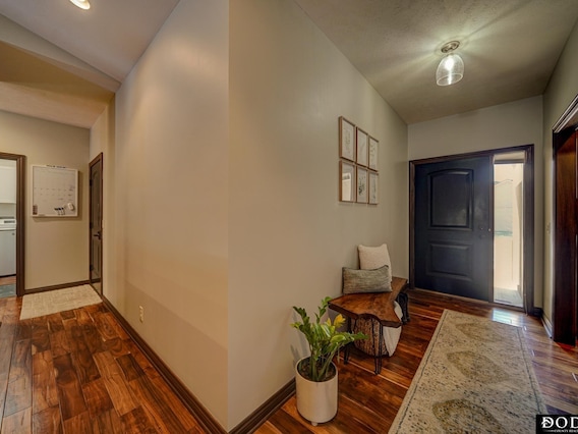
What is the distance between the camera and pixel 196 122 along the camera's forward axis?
1.53 meters

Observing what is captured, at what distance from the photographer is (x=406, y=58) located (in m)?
2.30

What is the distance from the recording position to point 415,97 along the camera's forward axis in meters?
3.02

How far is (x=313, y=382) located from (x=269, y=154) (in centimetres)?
136

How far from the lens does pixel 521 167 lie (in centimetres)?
391

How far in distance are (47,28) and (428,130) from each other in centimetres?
451

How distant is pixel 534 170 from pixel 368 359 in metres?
2.99

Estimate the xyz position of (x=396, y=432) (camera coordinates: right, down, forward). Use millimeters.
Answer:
(590, 1188, 1367)

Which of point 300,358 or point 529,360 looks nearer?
point 300,358

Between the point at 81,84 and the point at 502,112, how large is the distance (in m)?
5.05

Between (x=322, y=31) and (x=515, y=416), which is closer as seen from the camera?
(x=515, y=416)

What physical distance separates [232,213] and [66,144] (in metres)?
4.31

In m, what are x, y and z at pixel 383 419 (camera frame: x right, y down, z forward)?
(0.56, 1.20, 1.47)

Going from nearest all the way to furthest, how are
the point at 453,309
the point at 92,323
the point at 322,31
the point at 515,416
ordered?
1. the point at 515,416
2. the point at 322,31
3. the point at 92,323
4. the point at 453,309

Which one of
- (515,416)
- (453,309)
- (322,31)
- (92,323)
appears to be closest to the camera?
(515,416)

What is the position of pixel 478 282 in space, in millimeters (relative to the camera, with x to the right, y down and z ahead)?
(2592, 898, 3410)

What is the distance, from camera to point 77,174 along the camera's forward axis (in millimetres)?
3963

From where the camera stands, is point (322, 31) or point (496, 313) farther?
point (496, 313)

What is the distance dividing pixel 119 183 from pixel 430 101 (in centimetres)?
387

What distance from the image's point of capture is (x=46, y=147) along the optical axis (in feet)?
12.1

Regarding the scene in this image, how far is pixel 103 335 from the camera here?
2.41 meters

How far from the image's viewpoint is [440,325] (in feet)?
8.86

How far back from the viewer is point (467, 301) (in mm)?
3457
